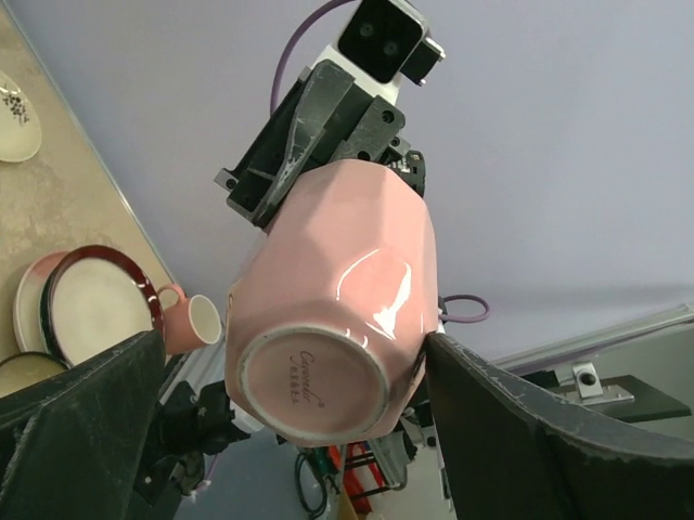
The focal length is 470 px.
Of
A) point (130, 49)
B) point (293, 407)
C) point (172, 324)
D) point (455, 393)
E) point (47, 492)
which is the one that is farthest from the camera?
point (130, 49)

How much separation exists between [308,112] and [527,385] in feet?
0.62

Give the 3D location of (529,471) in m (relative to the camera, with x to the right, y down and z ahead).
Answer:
(0.029, 0.034, 0.076)

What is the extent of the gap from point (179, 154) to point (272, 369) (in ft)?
2.51

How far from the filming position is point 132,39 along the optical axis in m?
0.75

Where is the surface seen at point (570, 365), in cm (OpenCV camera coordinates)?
(40.6, 19.3, 87.8)

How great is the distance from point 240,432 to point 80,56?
26.75 inches

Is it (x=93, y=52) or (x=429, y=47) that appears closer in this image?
(x=429, y=47)

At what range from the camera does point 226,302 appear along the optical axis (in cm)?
93.4

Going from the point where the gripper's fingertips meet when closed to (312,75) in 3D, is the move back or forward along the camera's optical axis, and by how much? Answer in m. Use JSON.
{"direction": "forward", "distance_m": 0.112}

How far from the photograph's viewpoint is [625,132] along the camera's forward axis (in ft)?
2.40

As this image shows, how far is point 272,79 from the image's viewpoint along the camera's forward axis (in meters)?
0.75

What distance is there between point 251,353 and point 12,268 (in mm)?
566

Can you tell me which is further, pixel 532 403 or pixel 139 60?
pixel 139 60

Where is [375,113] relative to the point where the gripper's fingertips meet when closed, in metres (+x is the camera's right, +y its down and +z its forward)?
(0.033, -0.108, 0.118)

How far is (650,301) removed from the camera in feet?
2.74

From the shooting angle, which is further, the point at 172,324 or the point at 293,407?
the point at 172,324

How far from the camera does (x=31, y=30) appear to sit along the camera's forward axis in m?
0.76

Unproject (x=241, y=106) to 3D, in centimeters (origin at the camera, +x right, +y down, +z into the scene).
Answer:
(-17.9, -25.8, 77.7)

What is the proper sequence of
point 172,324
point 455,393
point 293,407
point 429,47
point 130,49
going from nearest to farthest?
point 455,393 → point 293,407 → point 429,47 → point 172,324 → point 130,49

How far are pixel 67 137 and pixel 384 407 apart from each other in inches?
30.94

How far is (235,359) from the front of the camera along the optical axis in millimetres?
144

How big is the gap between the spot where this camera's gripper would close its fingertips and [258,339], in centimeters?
1.4

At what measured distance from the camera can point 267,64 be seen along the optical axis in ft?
2.45

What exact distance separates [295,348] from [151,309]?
0.62 meters

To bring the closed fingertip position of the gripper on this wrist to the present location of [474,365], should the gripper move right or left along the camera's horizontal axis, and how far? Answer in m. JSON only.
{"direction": "right", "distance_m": 0.047}

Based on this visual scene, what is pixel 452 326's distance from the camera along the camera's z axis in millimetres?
892
